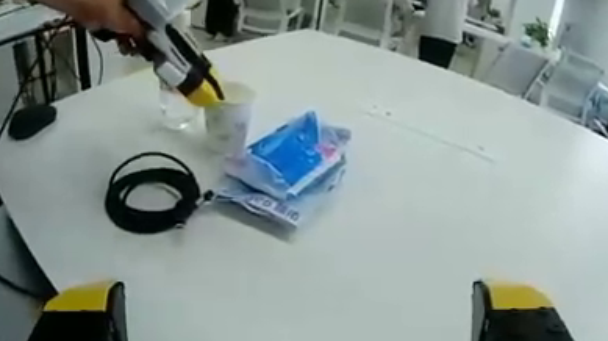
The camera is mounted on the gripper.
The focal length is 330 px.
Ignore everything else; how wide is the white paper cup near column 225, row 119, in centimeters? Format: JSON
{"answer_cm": 5.8}

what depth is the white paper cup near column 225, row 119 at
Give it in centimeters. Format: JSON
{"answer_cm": 41.9}

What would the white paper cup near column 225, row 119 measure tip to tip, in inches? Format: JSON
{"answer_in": 3.8}

